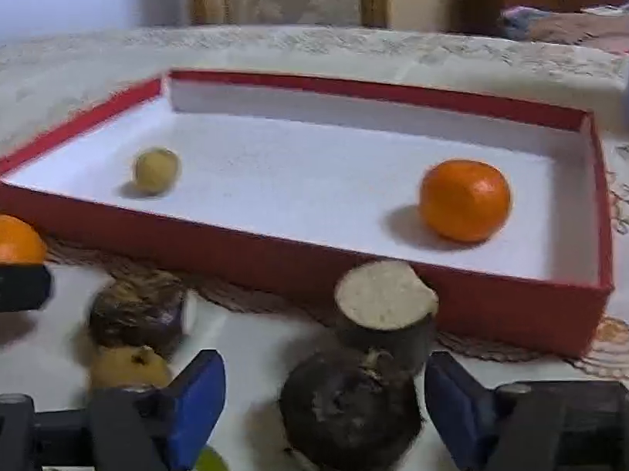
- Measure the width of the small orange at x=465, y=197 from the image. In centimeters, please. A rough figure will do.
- ~4 cm
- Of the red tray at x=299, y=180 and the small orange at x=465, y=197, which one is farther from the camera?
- The red tray
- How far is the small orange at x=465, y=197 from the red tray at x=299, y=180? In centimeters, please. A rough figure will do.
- ~11 cm
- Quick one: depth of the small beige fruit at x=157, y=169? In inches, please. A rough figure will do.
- ~12 in
